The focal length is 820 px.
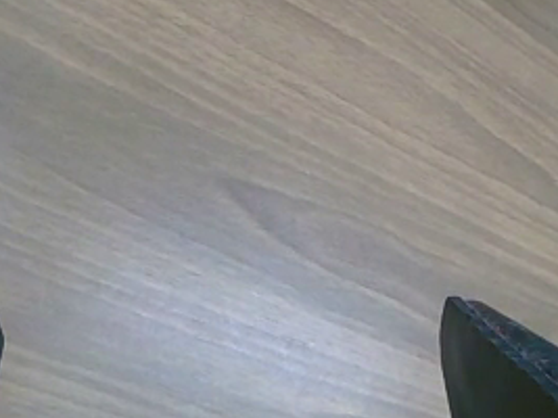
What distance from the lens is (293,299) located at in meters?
0.308

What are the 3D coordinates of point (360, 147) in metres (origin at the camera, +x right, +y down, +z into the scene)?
(0.033, -0.025, 0.331)

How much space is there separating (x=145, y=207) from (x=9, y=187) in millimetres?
47

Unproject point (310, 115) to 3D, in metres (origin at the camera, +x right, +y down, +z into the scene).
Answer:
(0.012, -0.036, 0.320)

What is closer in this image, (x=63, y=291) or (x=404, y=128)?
(x=63, y=291)

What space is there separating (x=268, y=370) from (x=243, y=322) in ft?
0.067

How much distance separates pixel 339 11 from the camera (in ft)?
1.090

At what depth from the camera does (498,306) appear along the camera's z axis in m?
0.359

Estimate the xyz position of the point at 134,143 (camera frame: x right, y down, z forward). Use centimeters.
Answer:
(-5.0, -2.3, 28.3)

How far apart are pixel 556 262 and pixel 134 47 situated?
0.711 ft

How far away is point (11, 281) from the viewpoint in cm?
25.8

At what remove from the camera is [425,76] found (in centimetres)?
35.2

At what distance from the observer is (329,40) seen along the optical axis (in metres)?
0.329

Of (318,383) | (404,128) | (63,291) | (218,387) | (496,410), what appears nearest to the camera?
(496,410)

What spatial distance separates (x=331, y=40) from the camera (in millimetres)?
329

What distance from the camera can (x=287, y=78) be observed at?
1.040ft

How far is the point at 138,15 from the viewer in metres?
0.289

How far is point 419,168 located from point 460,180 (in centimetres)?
2.3

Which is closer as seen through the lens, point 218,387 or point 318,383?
point 218,387

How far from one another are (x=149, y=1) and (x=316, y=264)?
0.115m

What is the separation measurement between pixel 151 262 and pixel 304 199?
6.7 cm

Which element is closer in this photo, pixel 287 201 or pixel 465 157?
pixel 287 201

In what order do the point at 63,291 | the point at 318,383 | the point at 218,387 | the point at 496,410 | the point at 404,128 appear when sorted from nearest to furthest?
the point at 496,410 < the point at 63,291 < the point at 218,387 < the point at 318,383 < the point at 404,128
